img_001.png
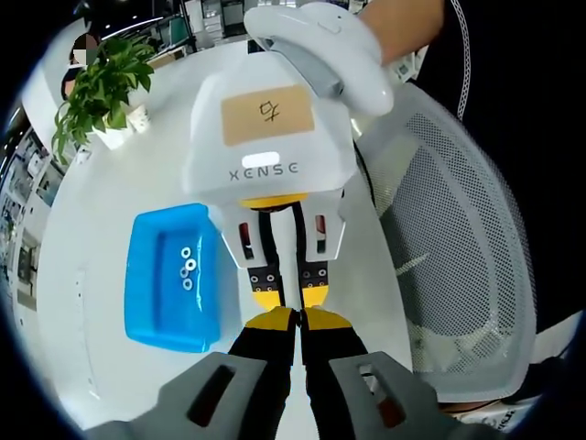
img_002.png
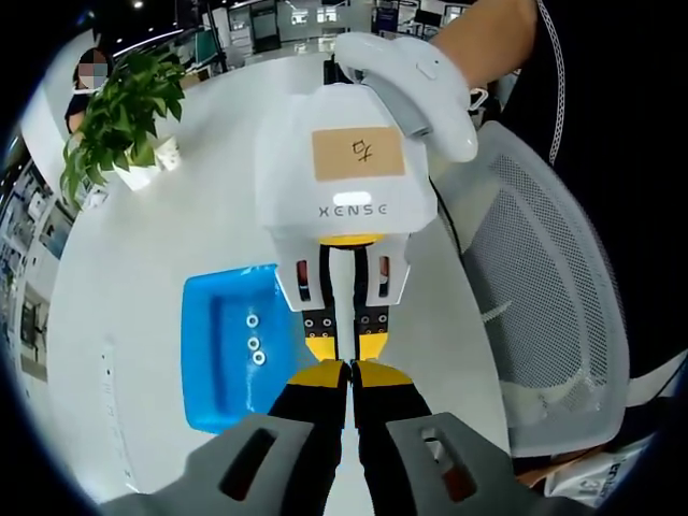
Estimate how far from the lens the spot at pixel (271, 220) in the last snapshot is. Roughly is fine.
0.06 m
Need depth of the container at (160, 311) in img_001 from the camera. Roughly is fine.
0.19 m
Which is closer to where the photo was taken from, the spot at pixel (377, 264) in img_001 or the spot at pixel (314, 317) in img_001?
the spot at pixel (314, 317) in img_001
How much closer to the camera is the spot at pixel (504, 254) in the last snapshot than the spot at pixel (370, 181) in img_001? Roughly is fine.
0.05 m
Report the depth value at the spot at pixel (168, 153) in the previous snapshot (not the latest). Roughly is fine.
0.33 m
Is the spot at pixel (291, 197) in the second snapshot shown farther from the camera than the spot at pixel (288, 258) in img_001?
nope
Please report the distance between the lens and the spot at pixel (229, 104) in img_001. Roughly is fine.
0.05 m
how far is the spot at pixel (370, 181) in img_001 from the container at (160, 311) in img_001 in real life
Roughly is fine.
0.38 m
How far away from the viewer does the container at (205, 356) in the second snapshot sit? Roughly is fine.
0.21 m
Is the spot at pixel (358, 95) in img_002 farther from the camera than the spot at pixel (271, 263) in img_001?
nope
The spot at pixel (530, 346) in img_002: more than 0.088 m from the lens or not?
yep
